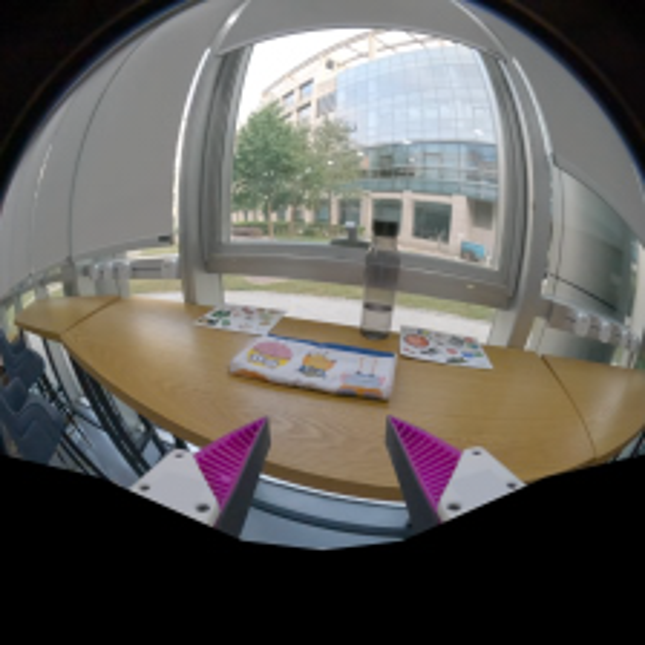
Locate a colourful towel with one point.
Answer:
[312, 364]

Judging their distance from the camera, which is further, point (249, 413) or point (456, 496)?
point (249, 413)

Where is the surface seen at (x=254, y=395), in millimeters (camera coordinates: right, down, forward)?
(-84, 91, 294)

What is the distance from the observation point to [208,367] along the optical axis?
13.51 inches

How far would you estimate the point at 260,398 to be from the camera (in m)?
0.291

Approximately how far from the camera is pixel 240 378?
1.065 feet

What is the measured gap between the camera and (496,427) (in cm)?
23.2

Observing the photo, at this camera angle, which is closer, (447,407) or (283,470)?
(283,470)

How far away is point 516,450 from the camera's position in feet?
0.625

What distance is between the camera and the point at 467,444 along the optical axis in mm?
216

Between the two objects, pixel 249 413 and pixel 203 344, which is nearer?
pixel 249 413

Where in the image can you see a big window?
(361, 145)

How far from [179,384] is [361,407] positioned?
0.800 feet

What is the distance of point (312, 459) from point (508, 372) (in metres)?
0.348

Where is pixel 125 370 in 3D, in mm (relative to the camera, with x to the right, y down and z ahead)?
(-322, 79, 308)

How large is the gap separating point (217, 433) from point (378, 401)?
0.626ft

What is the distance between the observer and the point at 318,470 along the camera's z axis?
0.200 m

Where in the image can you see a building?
[433, 145]

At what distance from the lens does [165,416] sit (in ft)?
0.793

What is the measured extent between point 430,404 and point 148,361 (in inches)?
16.91
